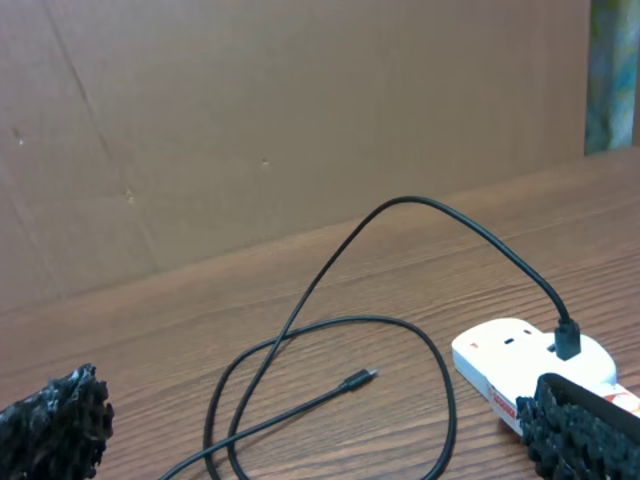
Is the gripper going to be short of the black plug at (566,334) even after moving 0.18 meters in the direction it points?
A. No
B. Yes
A
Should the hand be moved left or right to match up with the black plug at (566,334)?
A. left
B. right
B
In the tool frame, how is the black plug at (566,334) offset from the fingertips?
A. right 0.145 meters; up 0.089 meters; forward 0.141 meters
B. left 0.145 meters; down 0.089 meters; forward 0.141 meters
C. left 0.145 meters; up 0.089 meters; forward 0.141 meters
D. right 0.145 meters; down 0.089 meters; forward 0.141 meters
D
